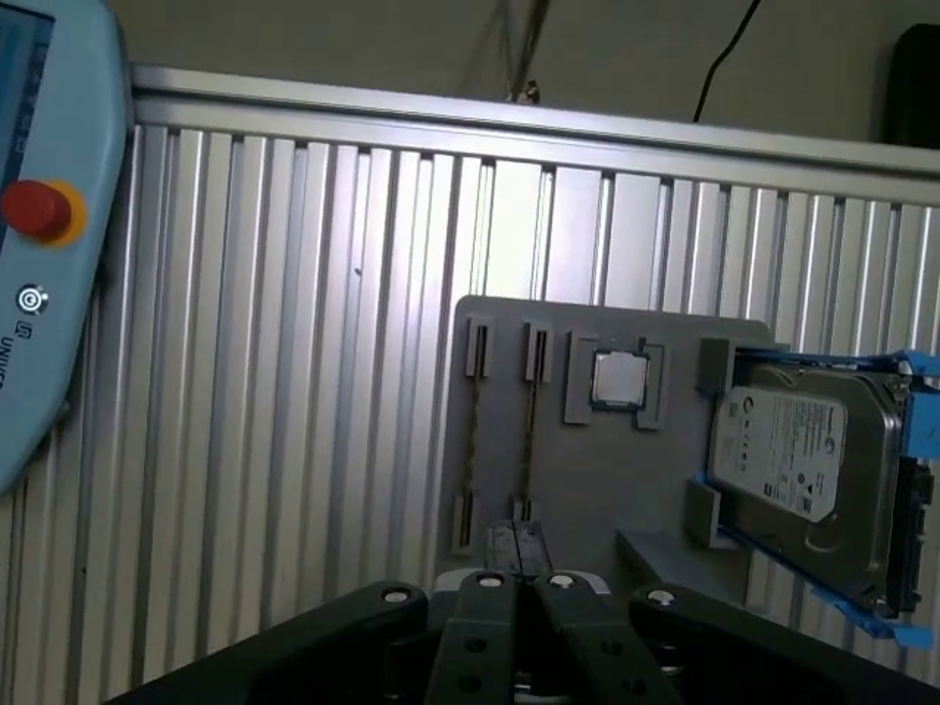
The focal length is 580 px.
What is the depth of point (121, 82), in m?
0.323
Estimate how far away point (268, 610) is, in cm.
37.3
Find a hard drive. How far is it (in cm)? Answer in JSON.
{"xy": [808, 470], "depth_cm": 27.9}
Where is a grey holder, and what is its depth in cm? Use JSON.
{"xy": [588, 486], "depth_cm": 37.4}
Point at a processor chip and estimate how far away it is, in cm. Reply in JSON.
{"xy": [617, 379], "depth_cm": 36.1}
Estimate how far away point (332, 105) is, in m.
0.362
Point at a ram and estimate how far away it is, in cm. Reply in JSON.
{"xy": [528, 442], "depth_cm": 36.8}
